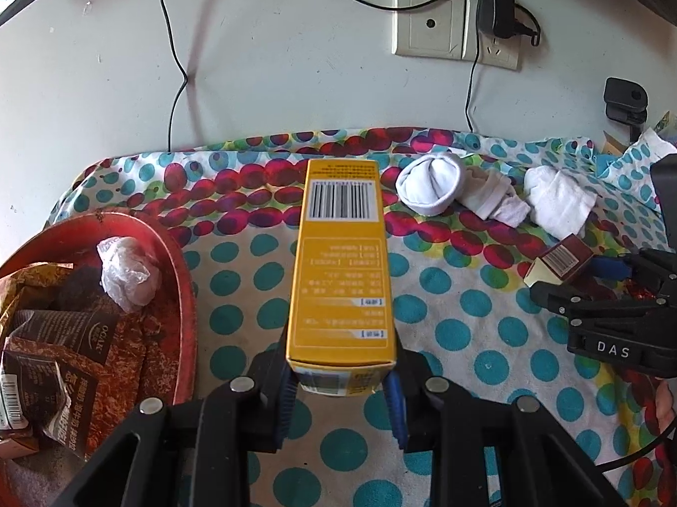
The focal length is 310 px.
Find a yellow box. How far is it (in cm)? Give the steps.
Position in the image: (340, 268)
Edges: (293, 277), (390, 277)
Apparent size = 390 - 293 = 97 px
Actual size ~ 3.0 cm
Depth = focal length * actual size / apparent size = 310 * 3.0 / 97 = 9.6 cm
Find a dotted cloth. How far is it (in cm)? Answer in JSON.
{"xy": [447, 330], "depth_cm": 18.6}
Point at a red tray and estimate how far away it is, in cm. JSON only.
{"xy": [185, 279], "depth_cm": 16.9}
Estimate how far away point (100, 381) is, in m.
0.13
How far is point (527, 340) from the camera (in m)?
0.17
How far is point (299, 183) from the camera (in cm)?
31.1
